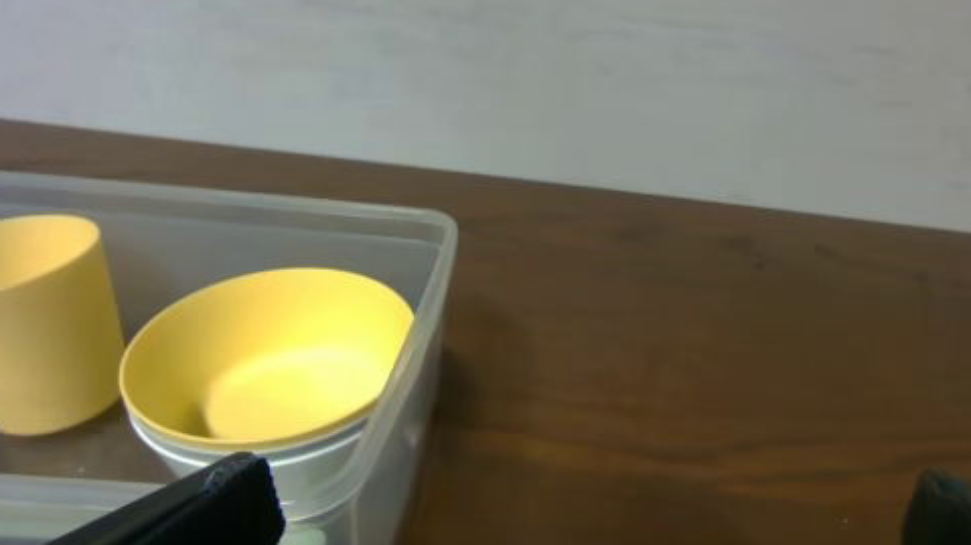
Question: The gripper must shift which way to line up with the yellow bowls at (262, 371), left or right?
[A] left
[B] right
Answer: [A]

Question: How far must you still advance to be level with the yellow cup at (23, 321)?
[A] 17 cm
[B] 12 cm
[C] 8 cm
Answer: [A]

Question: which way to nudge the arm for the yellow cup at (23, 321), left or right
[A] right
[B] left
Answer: [B]

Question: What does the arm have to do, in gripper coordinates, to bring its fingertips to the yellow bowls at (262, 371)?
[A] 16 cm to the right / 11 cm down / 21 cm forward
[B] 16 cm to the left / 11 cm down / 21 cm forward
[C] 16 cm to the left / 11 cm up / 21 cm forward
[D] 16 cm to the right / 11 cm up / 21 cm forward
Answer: [B]

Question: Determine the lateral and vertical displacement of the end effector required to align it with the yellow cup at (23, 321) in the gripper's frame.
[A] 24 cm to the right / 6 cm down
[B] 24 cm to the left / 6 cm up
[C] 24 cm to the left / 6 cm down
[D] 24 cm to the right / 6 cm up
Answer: [C]

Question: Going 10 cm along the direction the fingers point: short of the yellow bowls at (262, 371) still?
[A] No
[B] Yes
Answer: [B]

